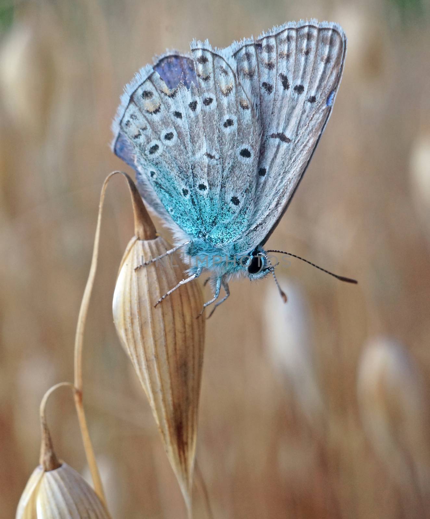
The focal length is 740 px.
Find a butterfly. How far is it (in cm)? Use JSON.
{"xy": [230, 142], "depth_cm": 6.0}
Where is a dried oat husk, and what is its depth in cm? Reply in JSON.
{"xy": [162, 341], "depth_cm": 5.0}
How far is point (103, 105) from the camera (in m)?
0.079
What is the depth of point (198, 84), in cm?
5.8
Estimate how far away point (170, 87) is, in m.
0.058
